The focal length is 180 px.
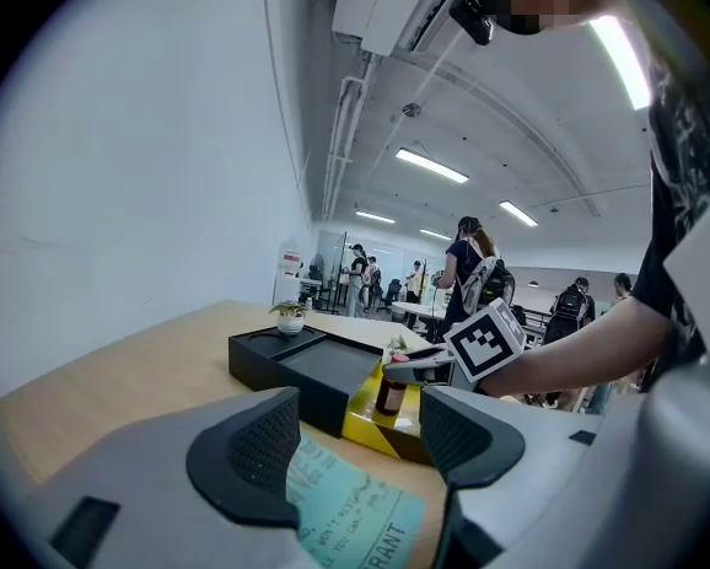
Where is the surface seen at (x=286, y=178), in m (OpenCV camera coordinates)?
(-0.783, -1.216, 1.922)

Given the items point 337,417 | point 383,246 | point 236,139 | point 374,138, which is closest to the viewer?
point 337,417

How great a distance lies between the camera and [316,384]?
233 millimetres

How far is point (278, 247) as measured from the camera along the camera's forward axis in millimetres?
2204

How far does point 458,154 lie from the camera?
2.93 metres

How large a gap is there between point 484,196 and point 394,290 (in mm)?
3516

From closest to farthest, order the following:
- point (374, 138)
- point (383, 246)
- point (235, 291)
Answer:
point (235, 291), point (374, 138), point (383, 246)

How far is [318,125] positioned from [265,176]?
2.19 meters

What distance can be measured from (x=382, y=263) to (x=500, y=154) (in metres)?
3.91

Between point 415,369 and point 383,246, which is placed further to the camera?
point 383,246

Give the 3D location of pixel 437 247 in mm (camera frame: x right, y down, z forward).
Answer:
(2485, -1133, 5247)

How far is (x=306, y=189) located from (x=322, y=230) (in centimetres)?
218.8

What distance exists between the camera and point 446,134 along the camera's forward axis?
8.387 feet

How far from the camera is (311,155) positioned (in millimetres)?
2915

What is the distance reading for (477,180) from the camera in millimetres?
3466

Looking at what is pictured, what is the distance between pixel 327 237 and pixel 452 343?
5.73 m

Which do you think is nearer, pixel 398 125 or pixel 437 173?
pixel 398 125

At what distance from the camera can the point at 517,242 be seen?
4199 millimetres

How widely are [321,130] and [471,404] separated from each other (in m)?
3.84

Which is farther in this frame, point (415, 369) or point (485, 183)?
point (485, 183)

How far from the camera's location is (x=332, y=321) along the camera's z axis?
2.856ft

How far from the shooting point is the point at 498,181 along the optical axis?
320.6 cm

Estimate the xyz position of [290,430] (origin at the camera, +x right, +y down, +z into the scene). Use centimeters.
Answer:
(-3.2, 7.0, 7.3)
